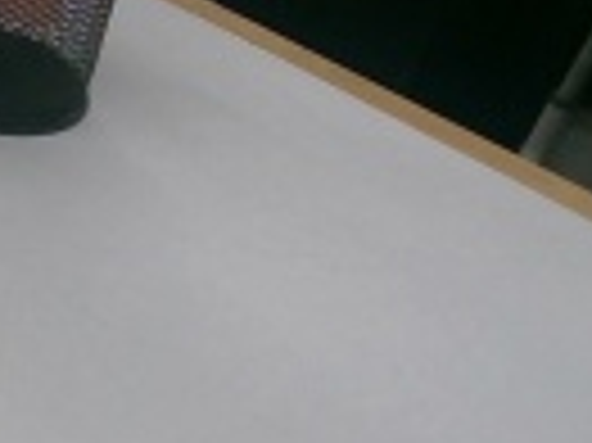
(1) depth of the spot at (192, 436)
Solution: Approximately 22.8 cm
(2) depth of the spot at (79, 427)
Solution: Approximately 21.7 cm
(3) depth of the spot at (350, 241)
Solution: Approximately 34.9 cm
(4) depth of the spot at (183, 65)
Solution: Approximately 44.4 cm
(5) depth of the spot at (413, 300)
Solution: Approximately 32.9 cm
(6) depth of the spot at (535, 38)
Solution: Approximately 175.5 cm
